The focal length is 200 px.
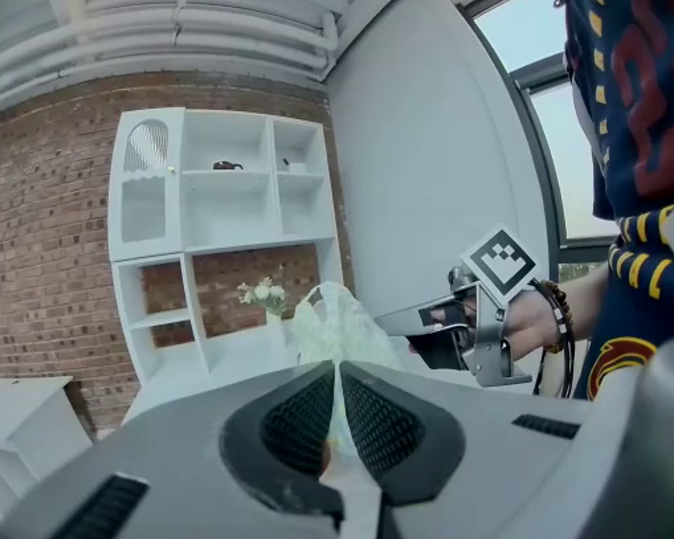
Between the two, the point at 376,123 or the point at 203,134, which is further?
the point at 376,123

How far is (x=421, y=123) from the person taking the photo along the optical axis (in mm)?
889

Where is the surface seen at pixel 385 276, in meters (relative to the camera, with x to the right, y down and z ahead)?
(0.315, 0.043, 1.263)

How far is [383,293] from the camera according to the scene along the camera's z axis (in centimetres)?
130.1

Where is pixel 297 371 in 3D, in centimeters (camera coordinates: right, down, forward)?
(-2.1, 5.3, 9.7)

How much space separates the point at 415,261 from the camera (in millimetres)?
1083

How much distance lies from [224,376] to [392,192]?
126.3 cm

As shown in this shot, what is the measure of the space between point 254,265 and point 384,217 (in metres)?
0.829

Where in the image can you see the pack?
[338, 322]

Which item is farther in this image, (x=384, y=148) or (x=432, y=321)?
(x=384, y=148)

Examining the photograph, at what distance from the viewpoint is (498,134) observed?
2.050 ft

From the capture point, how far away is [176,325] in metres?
0.866

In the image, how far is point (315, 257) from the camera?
1310mm

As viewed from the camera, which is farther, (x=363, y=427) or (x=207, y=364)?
(x=207, y=364)

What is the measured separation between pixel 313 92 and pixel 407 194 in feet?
3.906

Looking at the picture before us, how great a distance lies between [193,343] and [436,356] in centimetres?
107.7

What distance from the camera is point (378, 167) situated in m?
1.170

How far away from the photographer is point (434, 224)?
95.9 cm
